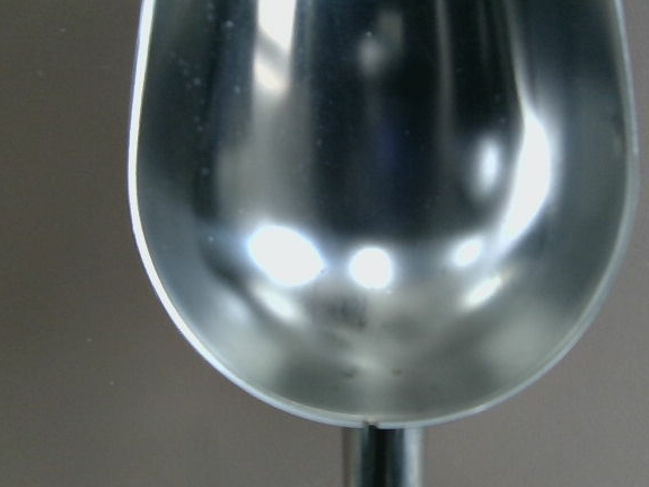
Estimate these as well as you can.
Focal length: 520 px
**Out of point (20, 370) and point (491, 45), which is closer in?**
Point (491, 45)

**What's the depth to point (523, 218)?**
About 13.0 cm

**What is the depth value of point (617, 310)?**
About 20.1 cm

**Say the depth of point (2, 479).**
About 22.1 cm

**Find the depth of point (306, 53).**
About 12.7 cm

